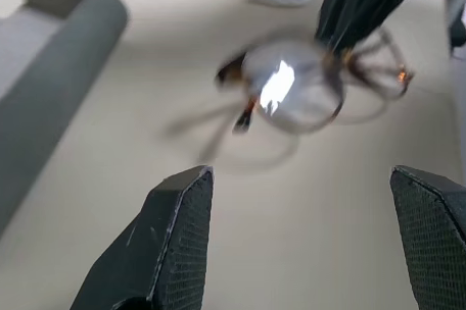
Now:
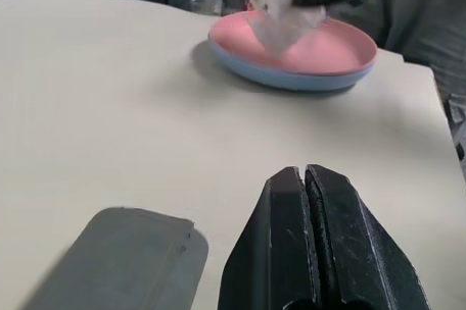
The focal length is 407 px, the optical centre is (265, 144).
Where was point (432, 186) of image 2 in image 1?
[415, 16]
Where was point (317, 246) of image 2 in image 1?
on the gripper
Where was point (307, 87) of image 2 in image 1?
out of view
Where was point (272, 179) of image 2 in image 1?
on the gripper
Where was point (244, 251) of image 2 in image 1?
on the gripper
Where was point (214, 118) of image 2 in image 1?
out of view
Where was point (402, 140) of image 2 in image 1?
out of view
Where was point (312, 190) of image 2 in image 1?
on the gripper
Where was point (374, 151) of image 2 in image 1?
out of view
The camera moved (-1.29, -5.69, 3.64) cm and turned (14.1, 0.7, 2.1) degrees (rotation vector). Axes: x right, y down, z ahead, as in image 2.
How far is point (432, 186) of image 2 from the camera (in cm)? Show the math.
In image 1: (415, 16)
Lens distortion: small
Without the rotation = (415, 16) rotated by (-14.1, -0.7, -2.1) degrees = (400, 115)
Shift in y = 115 - 186 = -71 px
Pixels from centre = 115 - 144 = -29 px
Depth = (focal length * move down - pixels from centre * move ahead) / shift = (407 * (-5.69) - (-29) * 3.64) / (-71) = (-2315.83 - (-105.56)) / (-71) = -2210.27 / (-71) = 31.1 cm
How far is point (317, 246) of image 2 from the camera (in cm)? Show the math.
In image 1: it moves with the camera, so can't triangulate
Estimated depth ~ 6.8 cm
